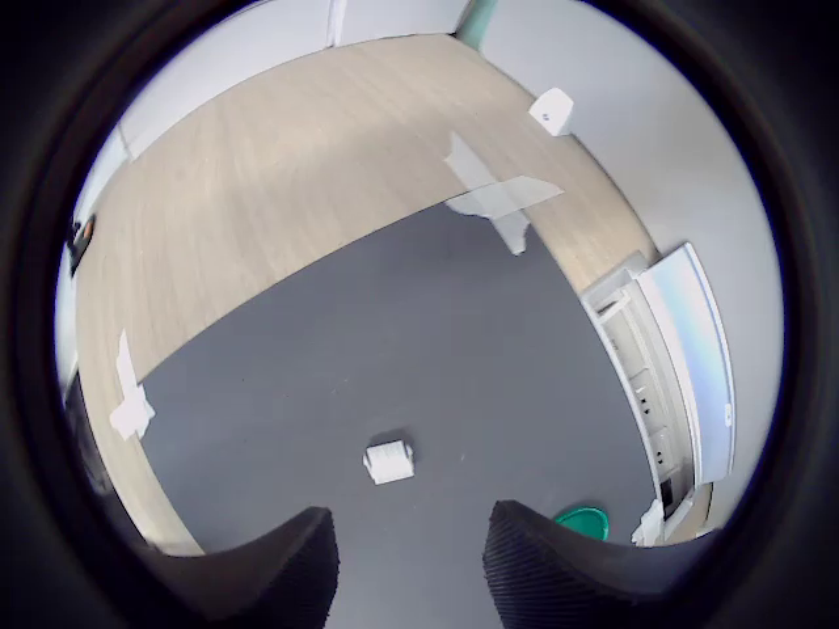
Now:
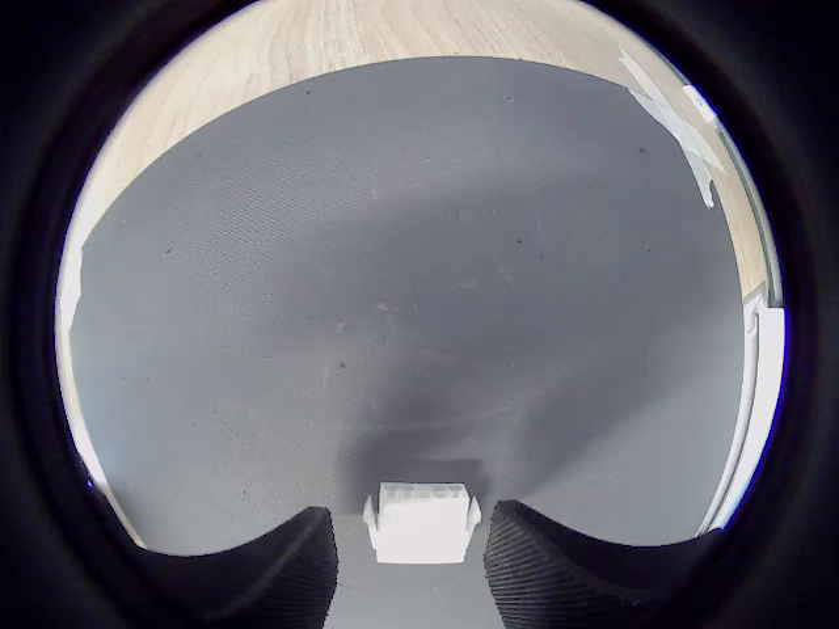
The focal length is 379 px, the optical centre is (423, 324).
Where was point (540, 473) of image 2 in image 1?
[433, 429]
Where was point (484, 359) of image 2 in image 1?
[389, 388]
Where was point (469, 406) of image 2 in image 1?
[389, 407]
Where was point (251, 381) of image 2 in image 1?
[304, 423]
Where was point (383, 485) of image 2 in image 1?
[368, 449]
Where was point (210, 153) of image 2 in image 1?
[245, 329]
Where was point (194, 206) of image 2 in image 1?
[250, 357]
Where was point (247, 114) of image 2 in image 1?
[255, 305]
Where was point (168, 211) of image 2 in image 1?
[233, 360]
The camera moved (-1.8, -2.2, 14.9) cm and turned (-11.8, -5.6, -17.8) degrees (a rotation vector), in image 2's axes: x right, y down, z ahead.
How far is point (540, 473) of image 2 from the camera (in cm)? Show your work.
Match in image 1: (433, 429)
Lens distortion: too large to triangulate
Depth by eye: about 9.4 cm
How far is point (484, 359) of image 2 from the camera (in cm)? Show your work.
Match in image 1: (389, 388)
Lens distortion: small
Corrected for the turn = (389, 388) rotated by (11.8, 5.6, 17.8) degrees = (420, 303)
Shift in x = 420 - 484 = -64 px
Pixels from centre = 420 - 423 = -3 px
Depth = (focal length * move right - pixels from centre * move ahead) / shift = (379 * (-1.8) - (-3) * 14.9) / (-64) = (-682.2 - (-44.7)) / (-64) = -637.5 / (-64) = 10.0 cm
